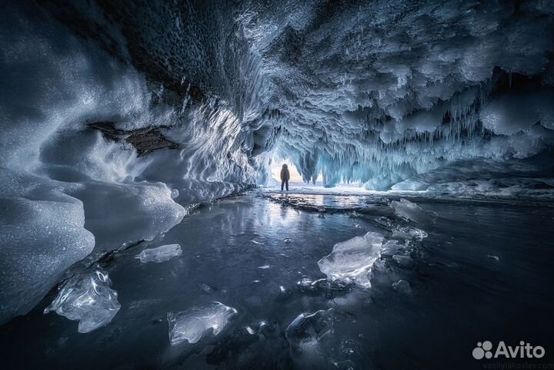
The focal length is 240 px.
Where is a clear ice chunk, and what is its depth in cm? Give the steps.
Pixel: (87, 301)
Opposite edges: (45, 309), (117, 294)
Apparent span = sqrt((117 - 45)^2 + (309 - 294)^2) = 74 px
True span: about 26.0 cm
Depth = focal length * true span / apparent span = 240 * 26.0 / 74 = 84.3 cm
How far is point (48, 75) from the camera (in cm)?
108.3
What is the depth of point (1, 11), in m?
0.941
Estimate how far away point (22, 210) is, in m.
0.816
